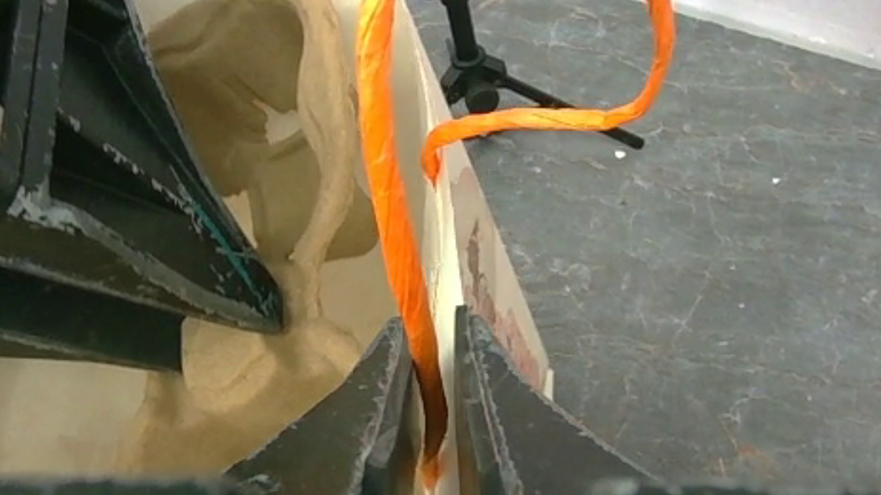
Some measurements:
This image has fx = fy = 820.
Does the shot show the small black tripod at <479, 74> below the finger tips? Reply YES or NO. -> NO
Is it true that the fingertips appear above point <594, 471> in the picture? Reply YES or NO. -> YES
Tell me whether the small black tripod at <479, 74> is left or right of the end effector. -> Right
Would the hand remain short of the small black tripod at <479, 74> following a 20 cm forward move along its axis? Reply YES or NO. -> YES
